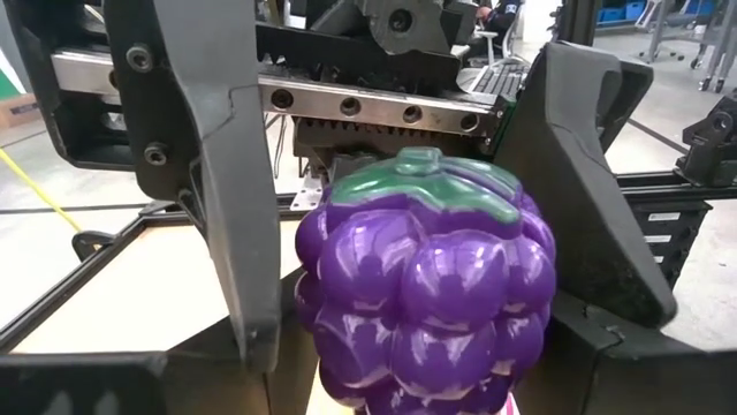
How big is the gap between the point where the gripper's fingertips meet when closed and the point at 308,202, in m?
0.575

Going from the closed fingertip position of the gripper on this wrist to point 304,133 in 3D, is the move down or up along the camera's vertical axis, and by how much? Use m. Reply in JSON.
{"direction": "up", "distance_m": 0.044}

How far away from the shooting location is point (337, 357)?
0.067m

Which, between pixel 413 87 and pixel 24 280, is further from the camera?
pixel 24 280

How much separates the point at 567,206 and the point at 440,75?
5.9 centimetres

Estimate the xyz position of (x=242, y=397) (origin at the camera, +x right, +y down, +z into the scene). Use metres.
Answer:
(-0.018, 0.026, 0.052)

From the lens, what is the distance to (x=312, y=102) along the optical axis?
0.365 ft

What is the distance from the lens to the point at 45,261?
2.142 metres

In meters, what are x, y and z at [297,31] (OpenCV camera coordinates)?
(-0.021, -0.050, 0.105)

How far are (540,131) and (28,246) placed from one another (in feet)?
10.250

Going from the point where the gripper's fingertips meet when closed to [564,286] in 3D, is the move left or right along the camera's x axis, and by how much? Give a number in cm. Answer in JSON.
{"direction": "right", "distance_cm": 3.5}

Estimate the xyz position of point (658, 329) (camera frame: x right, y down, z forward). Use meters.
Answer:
(0.051, 0.021, 0.066)

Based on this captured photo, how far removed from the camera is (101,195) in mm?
2950

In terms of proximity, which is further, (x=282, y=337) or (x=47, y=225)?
(x=47, y=225)

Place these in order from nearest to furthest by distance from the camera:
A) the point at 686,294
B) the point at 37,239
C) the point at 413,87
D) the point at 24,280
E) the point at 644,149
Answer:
the point at 413,87
the point at 686,294
the point at 24,280
the point at 37,239
the point at 644,149

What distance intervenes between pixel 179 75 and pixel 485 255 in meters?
0.067

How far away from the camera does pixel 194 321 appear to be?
18.21 inches

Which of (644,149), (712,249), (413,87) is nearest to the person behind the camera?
(413,87)

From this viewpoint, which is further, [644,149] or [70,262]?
[644,149]

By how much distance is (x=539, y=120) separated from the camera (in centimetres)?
9.9

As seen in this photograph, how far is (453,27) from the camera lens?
118mm

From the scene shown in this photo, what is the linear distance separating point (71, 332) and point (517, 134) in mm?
578

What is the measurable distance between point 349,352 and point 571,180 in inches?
2.47

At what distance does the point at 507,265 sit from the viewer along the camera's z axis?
0.064 m

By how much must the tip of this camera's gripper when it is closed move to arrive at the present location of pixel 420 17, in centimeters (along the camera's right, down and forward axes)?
(0.5, -7.7, 0.3)

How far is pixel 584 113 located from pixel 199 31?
0.096m

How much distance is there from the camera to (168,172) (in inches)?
3.93
